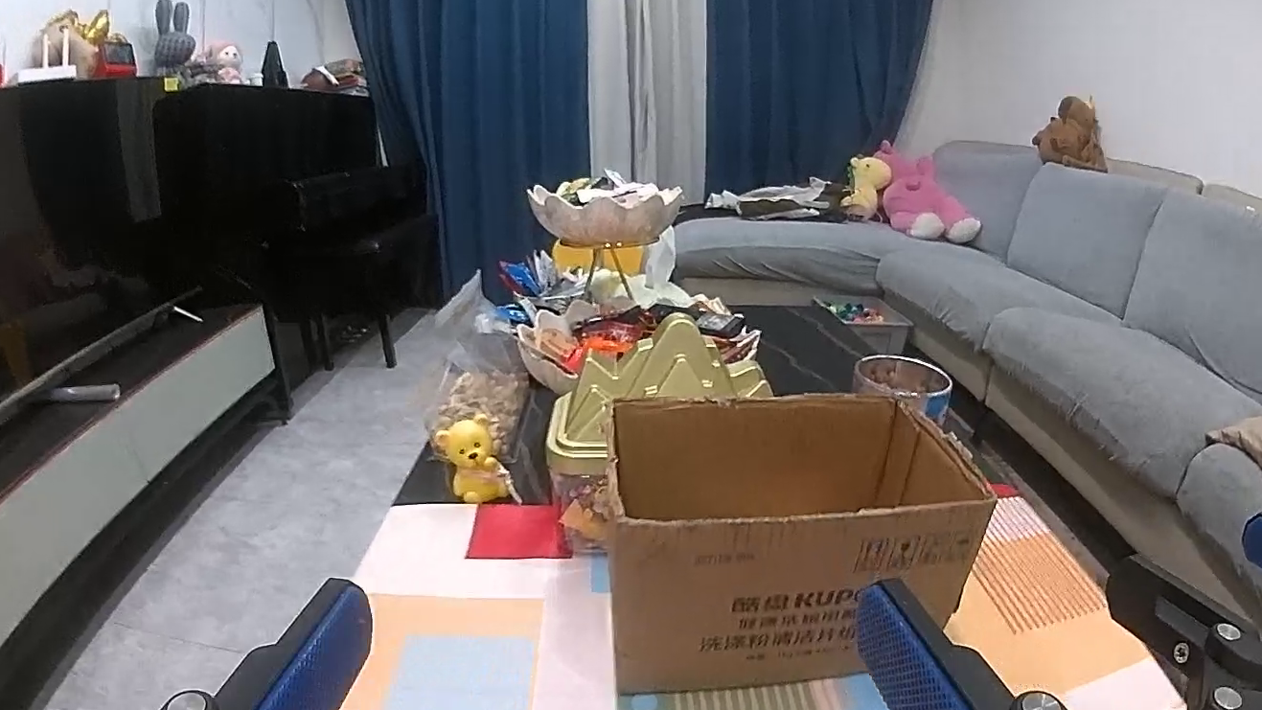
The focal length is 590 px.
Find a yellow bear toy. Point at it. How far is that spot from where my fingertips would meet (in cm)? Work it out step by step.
Where the fingertips would meet: at (612, 569), depth ~ 13.1 cm
Yellow bear toy: at (463, 445), depth ~ 55.5 cm
Forward = object depth - fingertip depth = 55.5 - 13.1 = 42.4 cm
Right of the fingertips ~ -14.4 cm
Down from the fingertips ~ -0.6 cm
Straight-line distance = sqrt(forward**2 + right**2 + down**2) = sqrt(42.4**2 + (-14.4)**2 + (-0.6)**2) = 44.8 cm
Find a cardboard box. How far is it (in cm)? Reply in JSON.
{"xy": [734, 592], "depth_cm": 31.6}
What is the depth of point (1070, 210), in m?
1.499
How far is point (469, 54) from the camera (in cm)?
226.6
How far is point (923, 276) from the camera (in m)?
1.592
